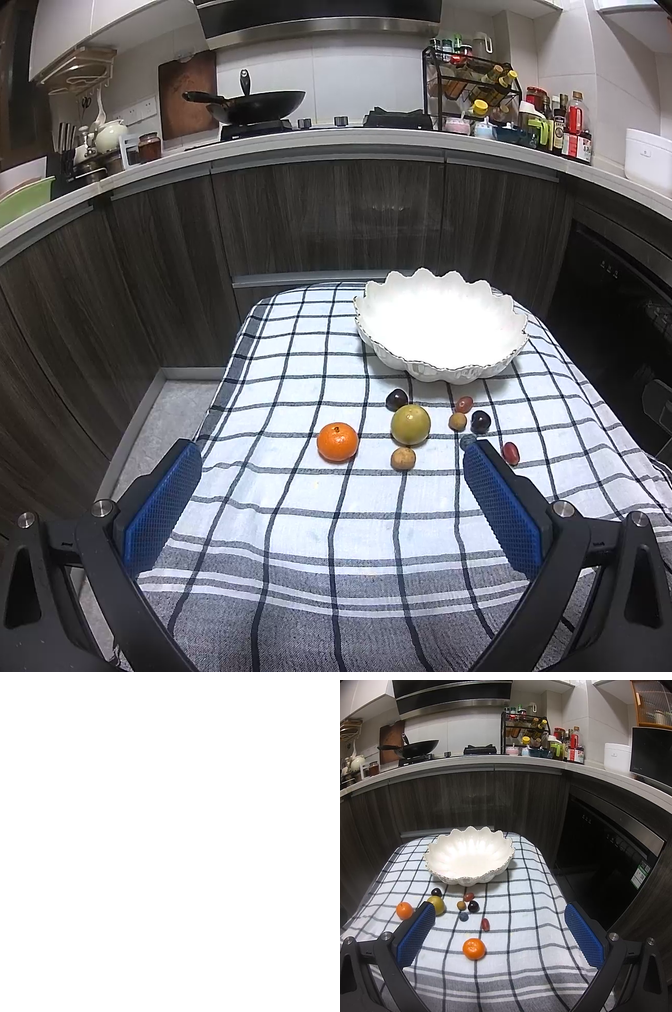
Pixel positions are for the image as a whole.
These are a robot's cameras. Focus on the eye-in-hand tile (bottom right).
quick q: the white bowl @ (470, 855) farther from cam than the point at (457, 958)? Yep.
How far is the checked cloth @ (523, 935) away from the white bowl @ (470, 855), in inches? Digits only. 13.3
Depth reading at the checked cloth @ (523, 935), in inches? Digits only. 11.8
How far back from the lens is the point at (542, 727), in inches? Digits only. 34.8
